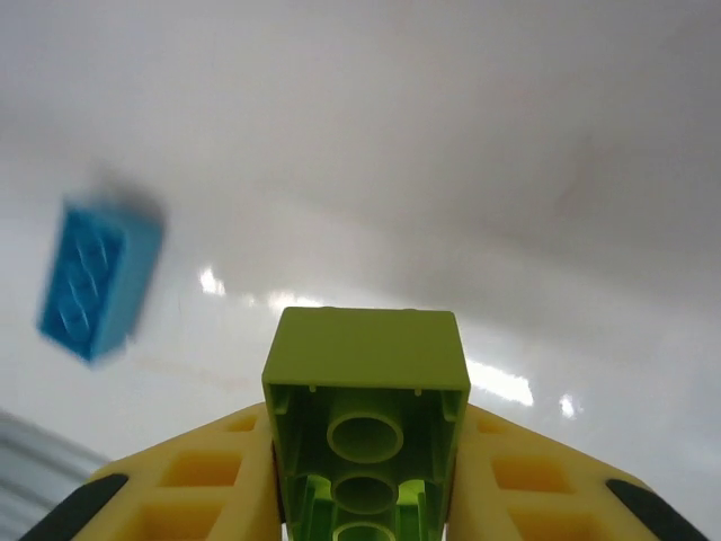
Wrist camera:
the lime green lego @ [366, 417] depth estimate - 2.9 inches
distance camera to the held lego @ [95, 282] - 7.0 inches
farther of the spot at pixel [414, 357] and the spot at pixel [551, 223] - The spot at pixel [551, 223]
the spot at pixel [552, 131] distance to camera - 5.7 inches
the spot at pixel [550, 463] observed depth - 2.7 inches
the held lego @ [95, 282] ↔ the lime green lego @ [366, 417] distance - 6.0 inches
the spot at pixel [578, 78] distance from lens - 5.5 inches
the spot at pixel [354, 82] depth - 6.2 inches
